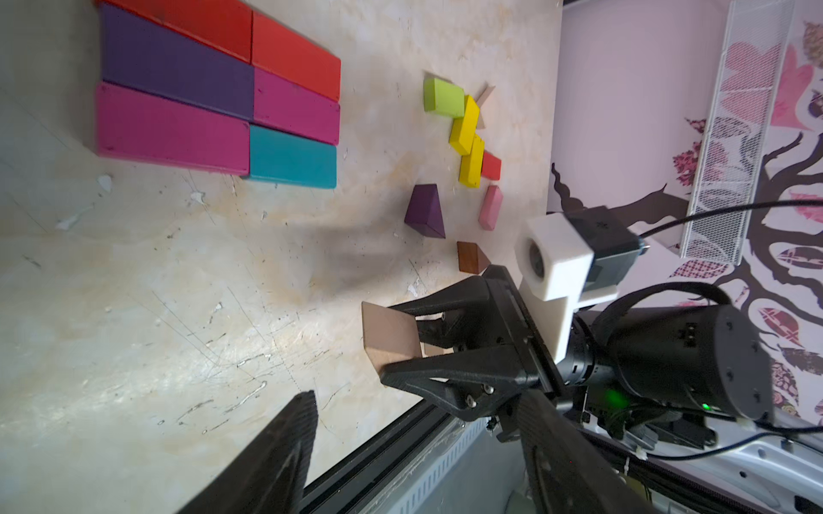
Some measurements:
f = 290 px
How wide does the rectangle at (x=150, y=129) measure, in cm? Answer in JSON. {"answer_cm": 2.9}
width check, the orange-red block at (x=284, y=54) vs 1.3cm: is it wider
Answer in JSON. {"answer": true}
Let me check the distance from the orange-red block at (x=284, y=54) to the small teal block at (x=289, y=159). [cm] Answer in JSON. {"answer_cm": 5.9}
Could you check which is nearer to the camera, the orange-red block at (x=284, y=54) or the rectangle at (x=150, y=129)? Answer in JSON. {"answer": "rectangle"}
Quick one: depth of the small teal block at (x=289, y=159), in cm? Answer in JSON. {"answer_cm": 18.7}
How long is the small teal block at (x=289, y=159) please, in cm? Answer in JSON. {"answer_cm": 5.7}
